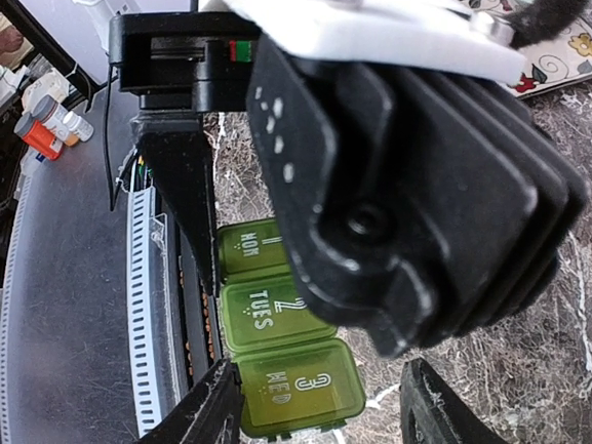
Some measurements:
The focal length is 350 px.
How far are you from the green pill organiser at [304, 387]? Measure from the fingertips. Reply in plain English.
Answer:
Straight-line range from the fingertips to the green pill organiser at [304, 387]: 0.8 centimetres.
